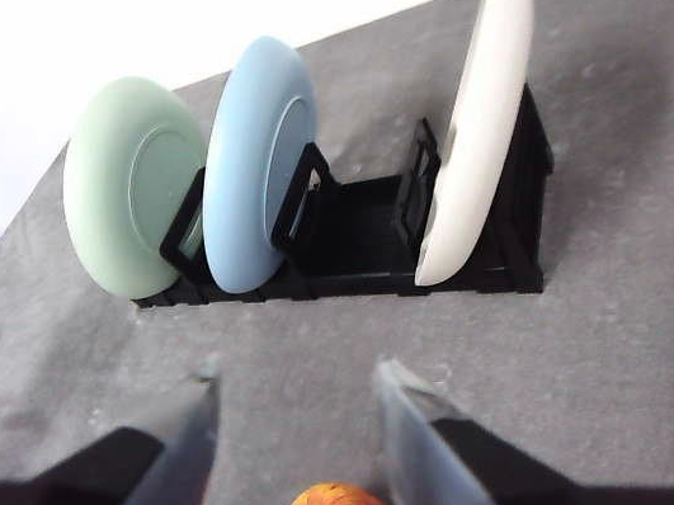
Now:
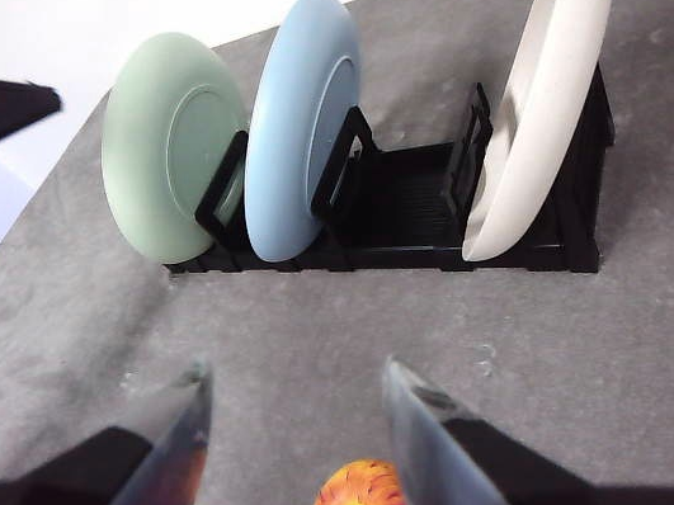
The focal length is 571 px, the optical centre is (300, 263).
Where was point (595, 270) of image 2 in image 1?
[540, 291]
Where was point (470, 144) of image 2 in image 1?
[419, 174]
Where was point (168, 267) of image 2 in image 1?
[135, 302]
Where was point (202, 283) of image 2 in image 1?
[169, 317]
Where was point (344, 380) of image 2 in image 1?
[309, 406]
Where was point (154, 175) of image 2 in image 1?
[117, 213]
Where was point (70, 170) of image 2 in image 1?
[38, 210]
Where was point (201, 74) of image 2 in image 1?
[162, 114]
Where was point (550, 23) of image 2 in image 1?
[473, 65]
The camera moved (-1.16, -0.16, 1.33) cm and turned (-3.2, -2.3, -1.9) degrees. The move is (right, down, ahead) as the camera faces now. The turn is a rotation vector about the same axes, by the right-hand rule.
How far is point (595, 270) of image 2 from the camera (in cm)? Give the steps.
Same point in image 1: (540, 291)
Lens distortion: small
With the camera's turn undone = (540, 291) rotated by (3.2, 2.3, 1.9) degrees = (566, 268)
Disparity in x = 566 - 595 = -29 px
Pixels from centre = 566 - 300 = 266 px
Depth = (focal length * move right - pixels from centre * move ahead) / disparity = (571 * (-1.16) - 266 * 1.33) / (-29) = (-662.36 - 353.78) / (-29) = -1016.14 / (-29) = 35.0 cm
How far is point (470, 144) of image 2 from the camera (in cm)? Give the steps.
Same point in image 1: (419, 174)
Lens distortion: small
With the camera's turn undone = (419, 174) rotated by (3.2, 2.3, 1.9) degrees = (448, 144)
Disparity in x = 448 - 470 = -22 px
Pixels from centre = 448 - 300 = 148 px
Depth = (focal length * move right - pixels from centre * move ahead) / disparity = (571 * (-1.16) - 148 * 1.33) / (-22) = (-662.36 - 196.84) / (-22) = -859.2 / (-22) = 39.1 cm
